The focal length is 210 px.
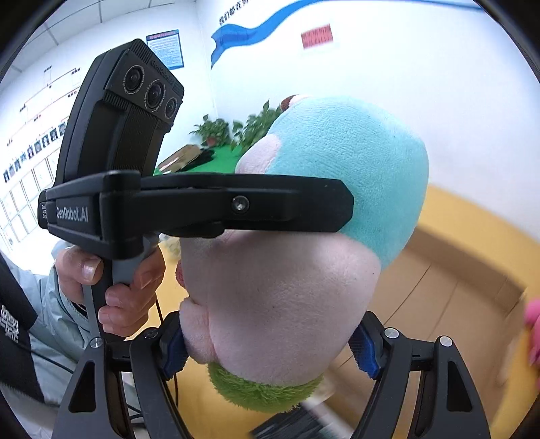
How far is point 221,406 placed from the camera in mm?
237

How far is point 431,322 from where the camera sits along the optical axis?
0.271 meters

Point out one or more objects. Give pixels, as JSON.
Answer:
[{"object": "flat black packet", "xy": [293, 421]}]

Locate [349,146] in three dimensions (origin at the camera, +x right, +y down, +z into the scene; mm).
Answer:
(29, -33, 69)

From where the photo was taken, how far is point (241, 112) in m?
1.751

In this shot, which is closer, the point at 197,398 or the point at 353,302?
the point at 353,302

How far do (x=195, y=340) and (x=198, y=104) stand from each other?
8.393 ft

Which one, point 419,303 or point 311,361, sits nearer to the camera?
point 311,361

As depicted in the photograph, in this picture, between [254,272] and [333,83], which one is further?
[333,83]

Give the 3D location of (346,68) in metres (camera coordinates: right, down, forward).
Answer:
(0.390, -0.859, 0.762)

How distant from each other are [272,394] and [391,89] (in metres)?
1.083

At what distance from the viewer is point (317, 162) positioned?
6.9 centimetres

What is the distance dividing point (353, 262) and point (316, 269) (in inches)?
0.57

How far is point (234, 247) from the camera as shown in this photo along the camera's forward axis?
74mm

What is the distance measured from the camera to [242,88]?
155.6cm

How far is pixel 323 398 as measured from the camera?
0.229m

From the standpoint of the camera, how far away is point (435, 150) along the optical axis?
0.633 metres

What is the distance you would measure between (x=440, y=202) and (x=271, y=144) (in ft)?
2.732
